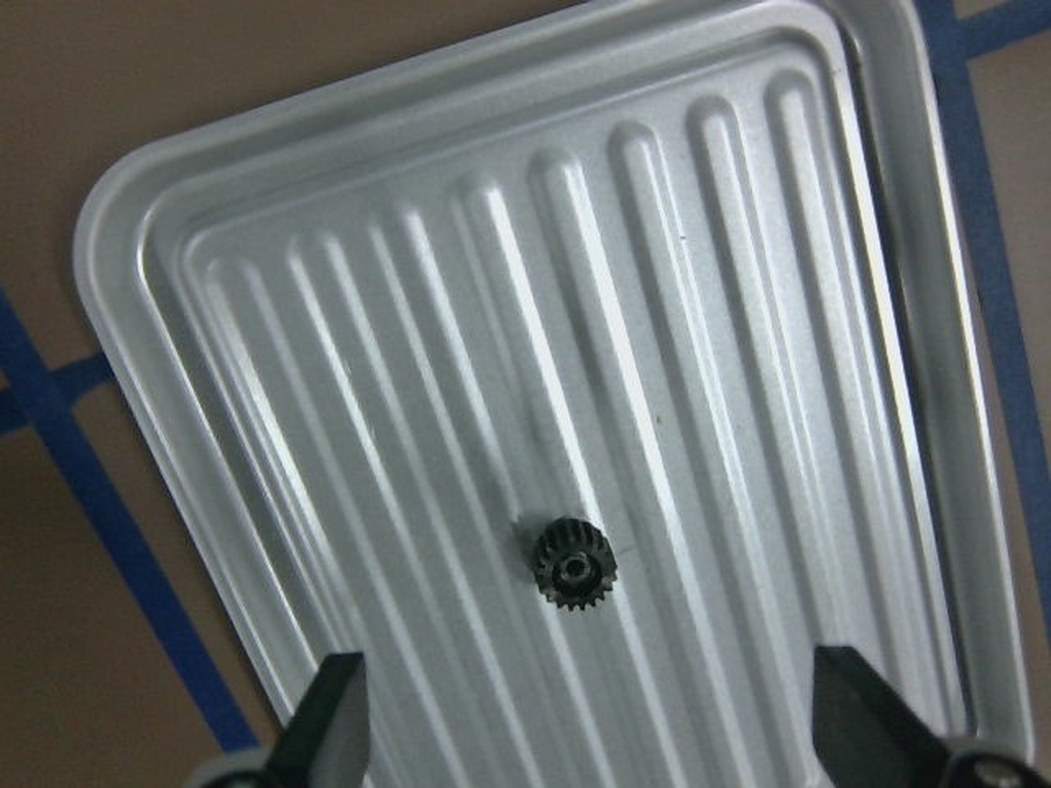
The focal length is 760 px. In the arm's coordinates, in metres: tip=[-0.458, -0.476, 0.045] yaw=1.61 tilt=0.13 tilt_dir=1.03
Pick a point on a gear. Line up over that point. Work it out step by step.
Gear: at (575, 565)
Going straight down, the gripper lands at: (559, 592)
Gap right in the image: about 0.005 m
Gap up in the image: about 0.006 m
Image right, in the arm's axes = (cos(yaw), sin(yaw)) = (cos(1.61), sin(1.61)) = (-0.039, 0.999)
Image up, in the arm's axes = (-sin(yaw), cos(yaw)) = (-0.999, -0.039)
Move = gap right * image right + gap up * image up = 0.005 * (-0.039, 0.999) + 0.006 * (-0.999, -0.039) = (-0.006, 0.005) m
Goal = tip + move = (-0.458, -0.476) + (-0.006, 0.005) = (-0.464, -0.471) m
Length of the move = sqrt((-0.006)^2 + 0.005^2) = 0.008 m
Lined up already (within 0.02 m)? 0.008 < 0.02, so yes
